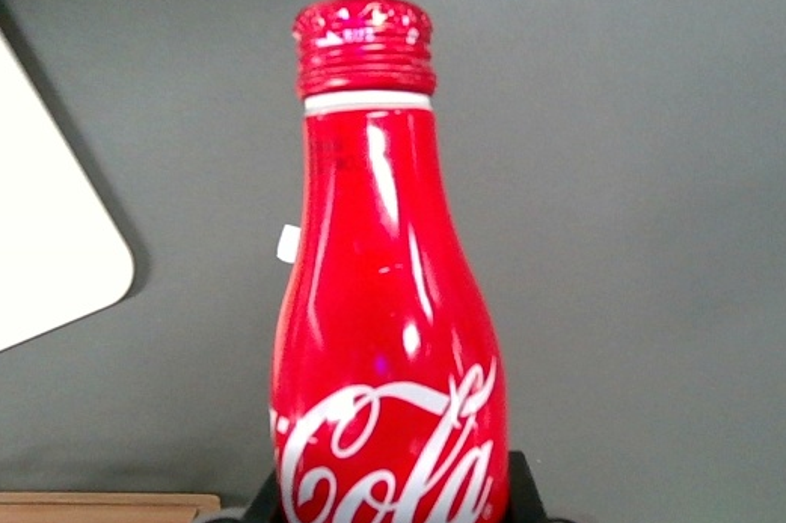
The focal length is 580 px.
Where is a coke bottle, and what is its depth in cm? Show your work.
Pixel: (388, 413)
Edge pixels: (279, 321), (487, 317)
Span in pixels = sqrt((487 - 279)^2 + (321 - 317)^2) = 208 px
Actual span ≈ 4.1 cm
Depth = focal length * actual span / span in pixels = 580 * 4.1 / 208 = 11.4 cm
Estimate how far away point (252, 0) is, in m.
0.405
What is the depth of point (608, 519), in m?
0.553
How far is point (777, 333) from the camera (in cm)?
51.5
